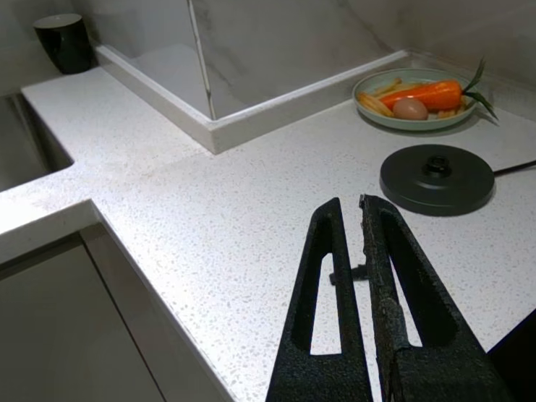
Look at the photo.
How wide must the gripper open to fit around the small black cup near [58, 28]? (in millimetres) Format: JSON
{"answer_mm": 89}

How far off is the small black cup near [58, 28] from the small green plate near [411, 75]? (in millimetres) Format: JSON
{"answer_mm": 681}

